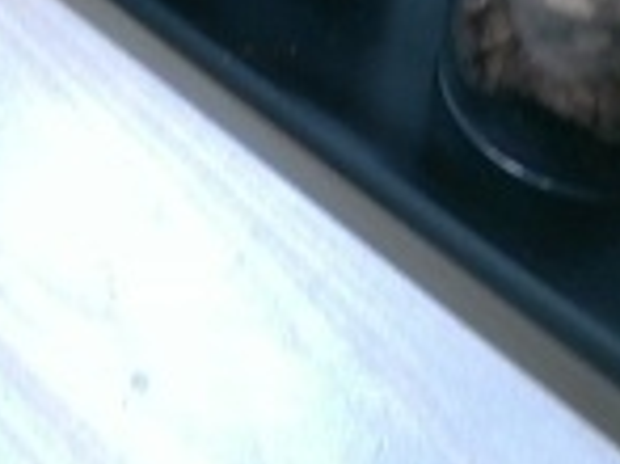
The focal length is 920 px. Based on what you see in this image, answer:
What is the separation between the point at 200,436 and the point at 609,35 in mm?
95

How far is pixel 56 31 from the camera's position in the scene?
0.695 ft

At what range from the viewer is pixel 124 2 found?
19.8 cm

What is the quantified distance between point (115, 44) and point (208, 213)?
0.052m

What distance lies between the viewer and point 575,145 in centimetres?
16.7

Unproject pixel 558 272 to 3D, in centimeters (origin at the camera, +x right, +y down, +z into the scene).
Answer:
(4.3, 0.7, 16.7)

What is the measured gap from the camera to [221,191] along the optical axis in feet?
0.624

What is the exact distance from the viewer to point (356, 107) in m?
0.186

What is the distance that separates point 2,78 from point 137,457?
0.312ft

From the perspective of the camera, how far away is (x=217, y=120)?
19.8 cm

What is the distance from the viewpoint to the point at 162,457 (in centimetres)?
16.4

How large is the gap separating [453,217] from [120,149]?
0.239 ft

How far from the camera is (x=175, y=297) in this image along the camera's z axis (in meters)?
0.178

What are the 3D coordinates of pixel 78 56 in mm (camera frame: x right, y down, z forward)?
(-54, -41, 208)

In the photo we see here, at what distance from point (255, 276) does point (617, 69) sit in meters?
0.076

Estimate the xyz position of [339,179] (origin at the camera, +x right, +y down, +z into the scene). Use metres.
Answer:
(0.006, -0.011, 0.189)

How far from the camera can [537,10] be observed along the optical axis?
0.470 ft

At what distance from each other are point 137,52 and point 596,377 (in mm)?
118
